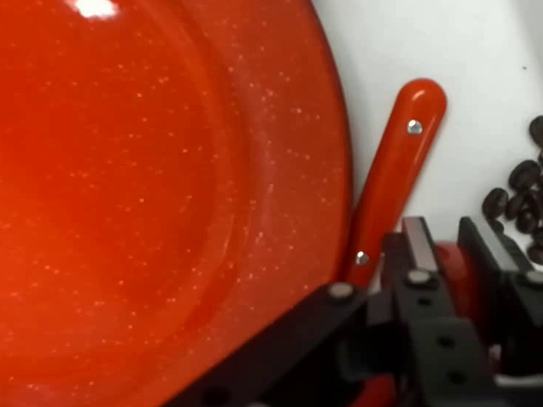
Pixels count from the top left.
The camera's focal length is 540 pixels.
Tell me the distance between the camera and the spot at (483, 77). 180 mm
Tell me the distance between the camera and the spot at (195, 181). 200 mm
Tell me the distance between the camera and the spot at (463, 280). 147 mm
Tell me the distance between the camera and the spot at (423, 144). 182 mm
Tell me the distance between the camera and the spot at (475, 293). 143 mm
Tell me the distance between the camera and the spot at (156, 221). 206 mm
